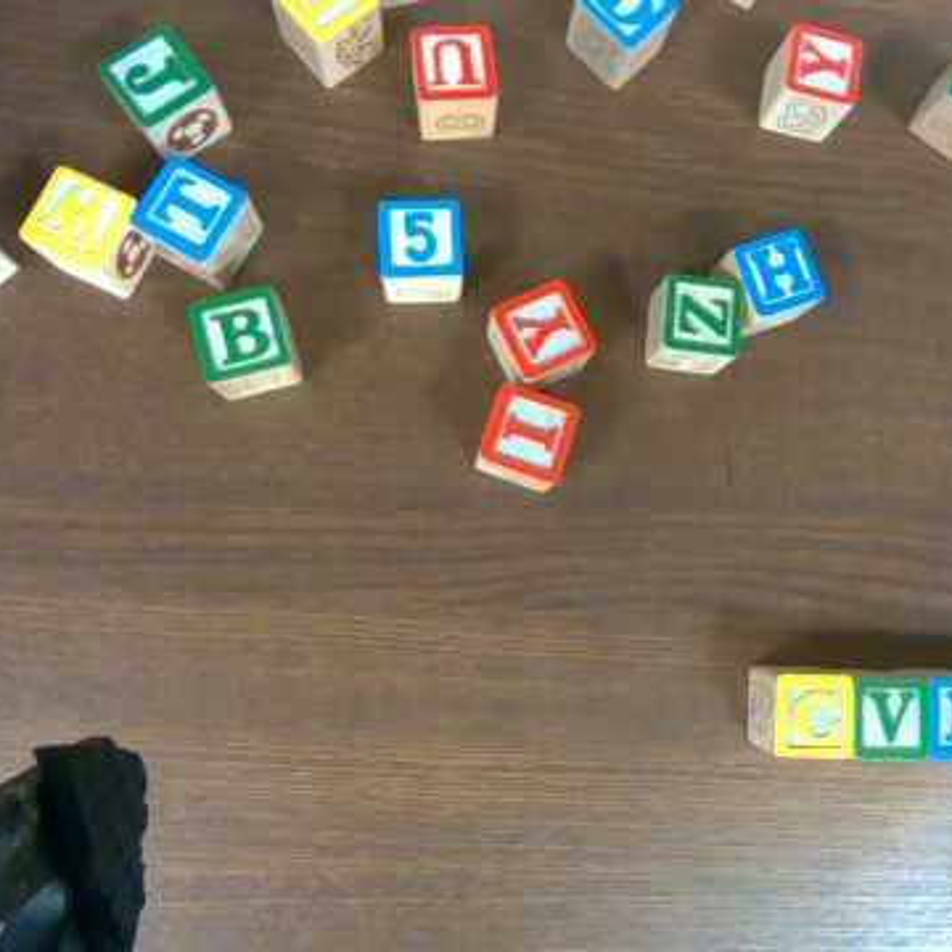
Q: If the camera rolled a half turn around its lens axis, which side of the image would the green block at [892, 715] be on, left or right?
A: Left.
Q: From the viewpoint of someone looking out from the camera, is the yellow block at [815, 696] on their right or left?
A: Right.
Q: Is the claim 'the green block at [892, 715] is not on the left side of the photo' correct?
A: Yes.
